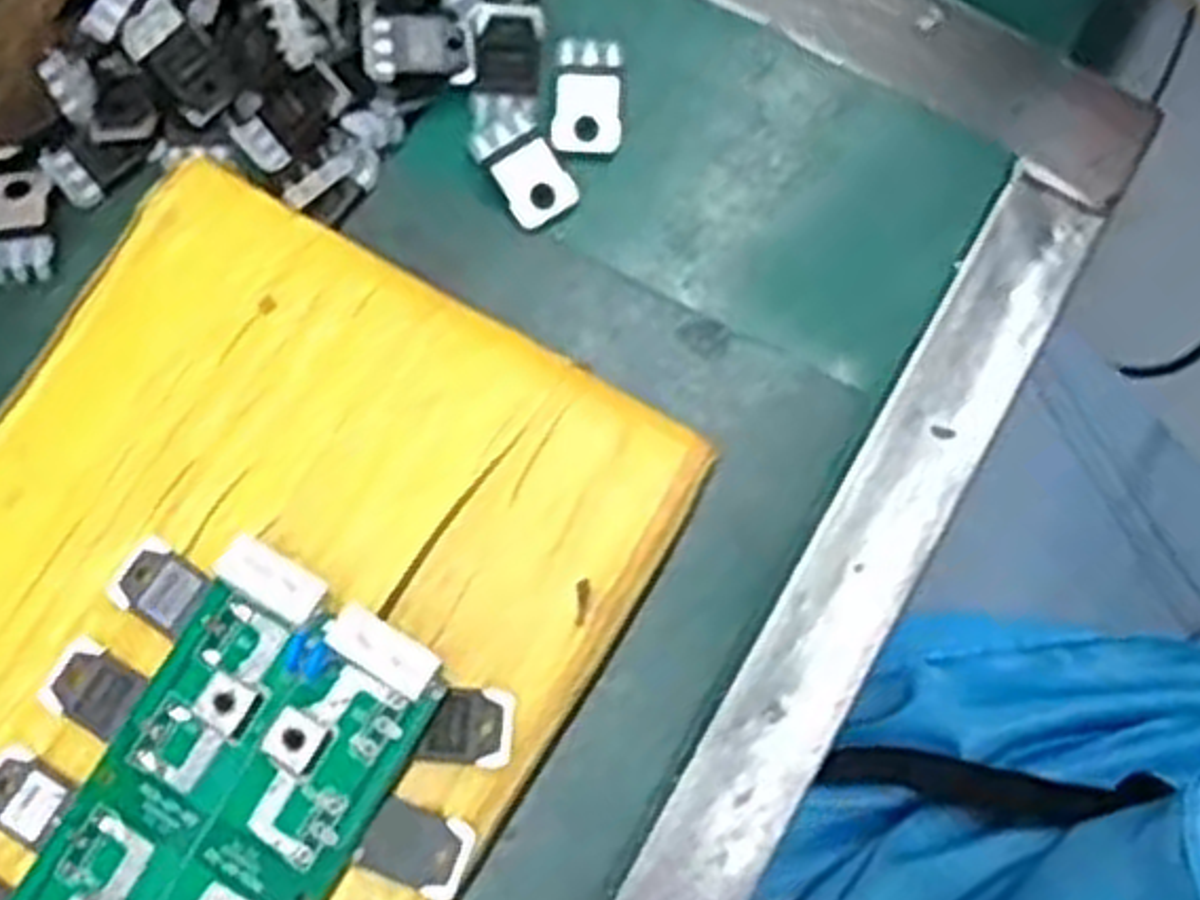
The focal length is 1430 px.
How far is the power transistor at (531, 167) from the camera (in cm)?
33.8
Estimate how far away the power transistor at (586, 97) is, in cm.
33.9
